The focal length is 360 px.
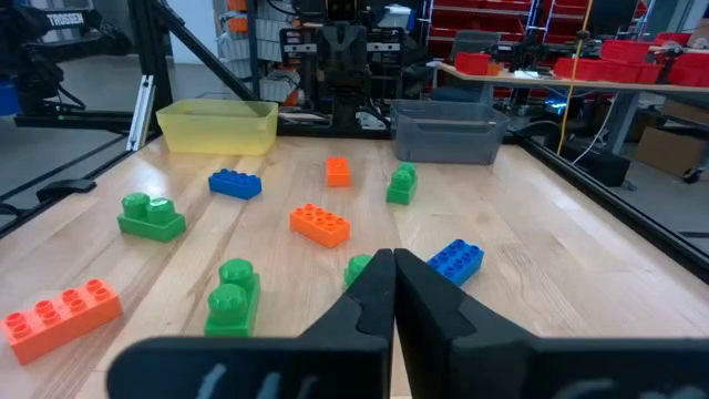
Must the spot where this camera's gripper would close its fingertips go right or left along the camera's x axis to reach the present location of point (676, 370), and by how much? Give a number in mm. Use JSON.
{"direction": "right", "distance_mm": 21}

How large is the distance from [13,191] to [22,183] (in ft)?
0.408

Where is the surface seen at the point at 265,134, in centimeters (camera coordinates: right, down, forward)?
(-14.8, -11.2, 58.9)

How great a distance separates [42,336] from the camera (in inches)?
9.49

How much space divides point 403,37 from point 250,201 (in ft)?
1.090

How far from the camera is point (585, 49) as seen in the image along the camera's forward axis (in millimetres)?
2460

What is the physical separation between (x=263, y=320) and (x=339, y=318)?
241mm

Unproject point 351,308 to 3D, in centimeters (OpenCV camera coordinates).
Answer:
(-0.1, 2.0, 6.8)

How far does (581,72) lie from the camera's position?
2.264 m

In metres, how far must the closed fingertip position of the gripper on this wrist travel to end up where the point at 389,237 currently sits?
0.292

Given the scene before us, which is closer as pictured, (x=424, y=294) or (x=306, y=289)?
(x=424, y=294)

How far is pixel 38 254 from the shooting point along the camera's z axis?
1.118ft

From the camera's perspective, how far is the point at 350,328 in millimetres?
61

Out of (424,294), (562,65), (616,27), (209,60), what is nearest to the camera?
(424,294)

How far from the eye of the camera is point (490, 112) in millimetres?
679

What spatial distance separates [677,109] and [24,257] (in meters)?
3.956

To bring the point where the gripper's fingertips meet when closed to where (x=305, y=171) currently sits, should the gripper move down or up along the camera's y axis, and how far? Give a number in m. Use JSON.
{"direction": "up", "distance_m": 0.067}

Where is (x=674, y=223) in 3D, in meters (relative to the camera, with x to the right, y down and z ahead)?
(1.896, 0.121, 2.106)

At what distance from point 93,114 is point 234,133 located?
0.360 m

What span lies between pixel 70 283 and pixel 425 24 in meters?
3.947

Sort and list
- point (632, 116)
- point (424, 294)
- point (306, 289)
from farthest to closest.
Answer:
point (632, 116)
point (306, 289)
point (424, 294)

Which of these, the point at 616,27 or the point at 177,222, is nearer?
the point at 177,222

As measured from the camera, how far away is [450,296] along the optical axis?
73mm

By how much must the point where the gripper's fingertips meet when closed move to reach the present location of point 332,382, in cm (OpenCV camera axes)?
(-1.3, 0.0, -7.3)

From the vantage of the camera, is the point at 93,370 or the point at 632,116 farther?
the point at 632,116

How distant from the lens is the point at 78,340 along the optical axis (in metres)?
0.255

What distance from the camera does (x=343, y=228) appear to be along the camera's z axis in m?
0.381
